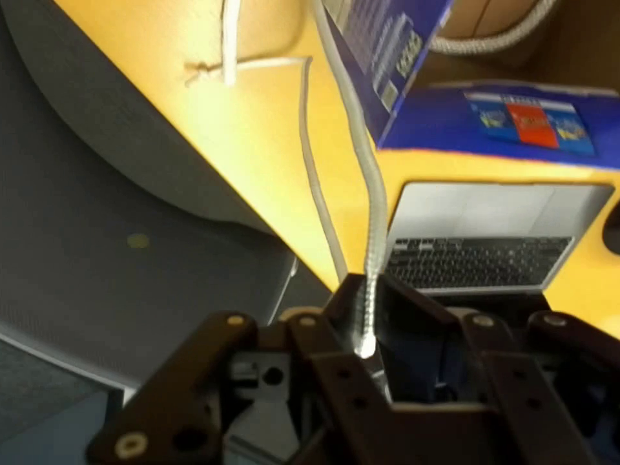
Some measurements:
Answer this for the image: the point at (272, 162) closer to the camera than the point at (600, 29)? Reply YES or NO. NO
Answer this for the image: the point at (225, 139) closer to the camera than the point at (136, 397)? Reply YES or NO. NO
Answer this for the image: the point at (262, 229) closer to the camera than the point at (73, 318)? Reply YES or NO. NO
What is the depth value of the point at (566, 50)? A rough figure will do. 467 mm
The point at (600, 29) is how far from the point at (136, 397)? A rough figure will do. 485 mm
